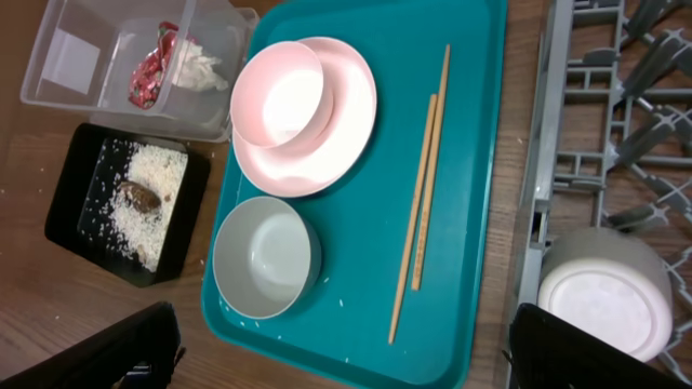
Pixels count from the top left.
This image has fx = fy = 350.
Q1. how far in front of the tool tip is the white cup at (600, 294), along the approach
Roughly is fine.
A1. That'd be 7 centimeters.

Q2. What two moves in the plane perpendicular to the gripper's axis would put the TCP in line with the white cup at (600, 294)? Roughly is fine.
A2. The gripper should go 13 centimeters right and 5 centimeters down.

